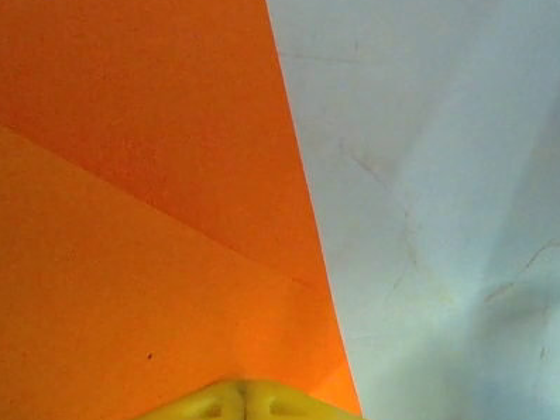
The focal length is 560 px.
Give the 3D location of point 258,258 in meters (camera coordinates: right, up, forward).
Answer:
(-0.004, -0.008, 0.090)

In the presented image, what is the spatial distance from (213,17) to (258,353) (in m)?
0.053

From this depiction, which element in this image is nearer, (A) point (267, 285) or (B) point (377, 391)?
(A) point (267, 285)

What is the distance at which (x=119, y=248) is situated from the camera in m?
0.073

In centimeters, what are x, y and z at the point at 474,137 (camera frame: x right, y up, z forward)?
(4.4, 1.7, 13.0)

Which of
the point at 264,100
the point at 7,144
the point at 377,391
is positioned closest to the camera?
the point at 7,144

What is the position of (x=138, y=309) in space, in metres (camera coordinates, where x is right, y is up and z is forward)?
(-0.020, -0.014, 0.076)

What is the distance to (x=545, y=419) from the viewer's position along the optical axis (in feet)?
0.605

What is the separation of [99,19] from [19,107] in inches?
0.59

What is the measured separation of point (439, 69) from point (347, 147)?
3.1 cm

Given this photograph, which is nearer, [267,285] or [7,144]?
[7,144]

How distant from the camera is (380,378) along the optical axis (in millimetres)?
121

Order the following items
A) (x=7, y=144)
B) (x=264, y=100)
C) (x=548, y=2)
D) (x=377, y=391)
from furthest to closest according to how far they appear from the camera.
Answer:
1. (x=548, y=2)
2. (x=377, y=391)
3. (x=264, y=100)
4. (x=7, y=144)

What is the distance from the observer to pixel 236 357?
89mm

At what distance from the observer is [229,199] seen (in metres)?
0.084

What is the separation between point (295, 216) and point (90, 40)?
0.146 feet

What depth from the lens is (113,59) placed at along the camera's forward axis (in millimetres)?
68

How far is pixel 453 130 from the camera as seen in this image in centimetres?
12.4

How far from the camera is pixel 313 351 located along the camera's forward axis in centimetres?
10.2

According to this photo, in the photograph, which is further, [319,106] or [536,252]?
[536,252]

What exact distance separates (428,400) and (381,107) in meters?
0.073

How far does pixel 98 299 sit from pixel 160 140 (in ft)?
0.075

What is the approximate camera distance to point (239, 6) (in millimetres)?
81
